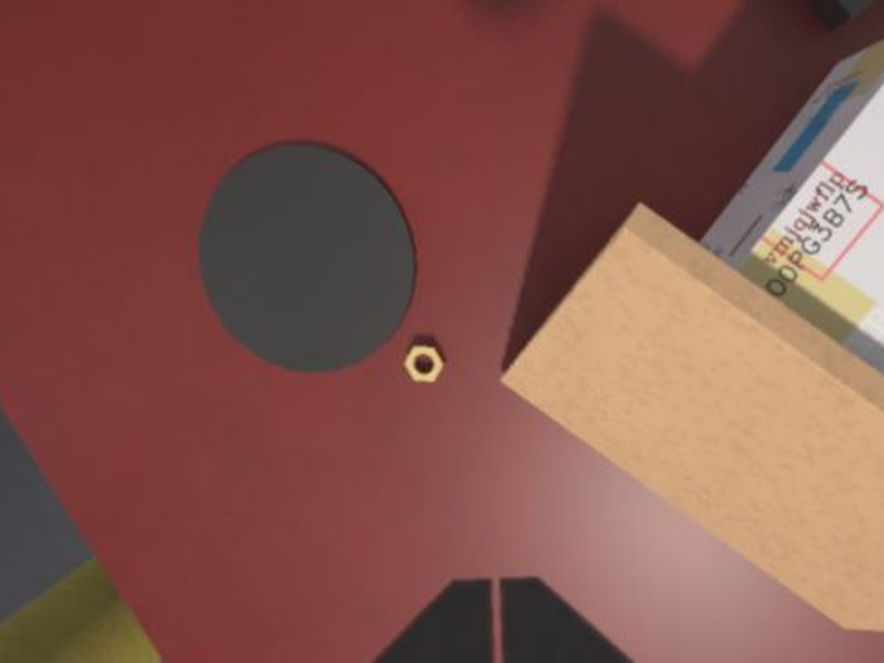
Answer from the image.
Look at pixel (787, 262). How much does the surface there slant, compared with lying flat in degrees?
0

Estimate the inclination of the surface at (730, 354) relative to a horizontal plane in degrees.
52

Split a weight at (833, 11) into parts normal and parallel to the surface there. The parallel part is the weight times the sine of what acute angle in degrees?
90

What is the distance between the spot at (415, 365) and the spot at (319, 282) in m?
0.05

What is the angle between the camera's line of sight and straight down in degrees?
19

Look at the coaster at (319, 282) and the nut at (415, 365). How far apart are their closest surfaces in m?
0.01

